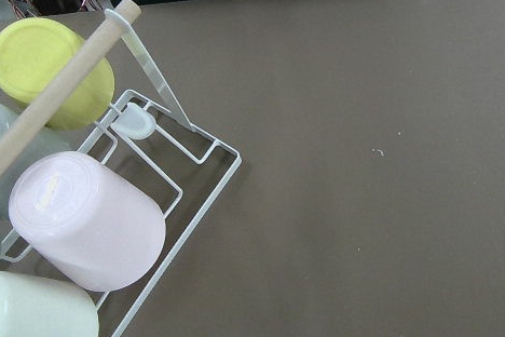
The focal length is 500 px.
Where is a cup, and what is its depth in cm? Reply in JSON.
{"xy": [83, 216], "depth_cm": 28.0}
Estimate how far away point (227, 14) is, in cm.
52.0
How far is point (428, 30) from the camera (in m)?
0.51
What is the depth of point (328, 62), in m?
0.50
